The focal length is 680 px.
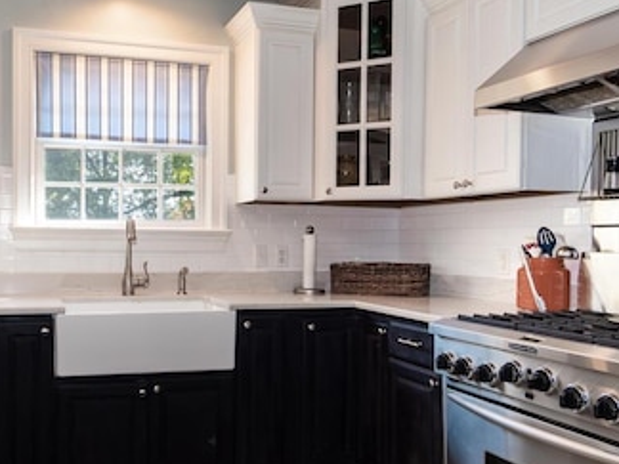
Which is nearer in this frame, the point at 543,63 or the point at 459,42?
the point at 543,63

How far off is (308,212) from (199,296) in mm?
888

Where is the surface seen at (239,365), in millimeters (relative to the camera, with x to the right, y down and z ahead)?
(-322, 609, 3067)

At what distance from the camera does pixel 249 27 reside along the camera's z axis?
3.62 meters

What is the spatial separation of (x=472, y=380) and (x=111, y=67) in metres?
2.44

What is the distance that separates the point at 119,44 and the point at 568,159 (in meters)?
2.26

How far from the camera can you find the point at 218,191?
380 centimetres

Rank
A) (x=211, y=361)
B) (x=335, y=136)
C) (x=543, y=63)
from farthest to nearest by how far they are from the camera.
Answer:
(x=335, y=136)
(x=211, y=361)
(x=543, y=63)

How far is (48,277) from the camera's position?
339cm

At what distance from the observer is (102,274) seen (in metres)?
3.51

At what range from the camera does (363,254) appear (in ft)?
13.5

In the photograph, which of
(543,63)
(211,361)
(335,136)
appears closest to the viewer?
(543,63)

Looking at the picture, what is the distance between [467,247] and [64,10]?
2437mm

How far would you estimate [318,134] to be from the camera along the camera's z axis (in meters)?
3.66

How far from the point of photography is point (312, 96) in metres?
3.68

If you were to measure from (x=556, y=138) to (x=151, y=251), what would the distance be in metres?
2.02

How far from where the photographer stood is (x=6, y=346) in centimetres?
267

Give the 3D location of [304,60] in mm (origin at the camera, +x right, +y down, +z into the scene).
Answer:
(-39, -903, 3655)

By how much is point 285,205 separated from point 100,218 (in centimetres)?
105

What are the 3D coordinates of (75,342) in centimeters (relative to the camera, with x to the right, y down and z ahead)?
(-99, 47, 275)

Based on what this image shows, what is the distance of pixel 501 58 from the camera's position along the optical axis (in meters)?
2.96
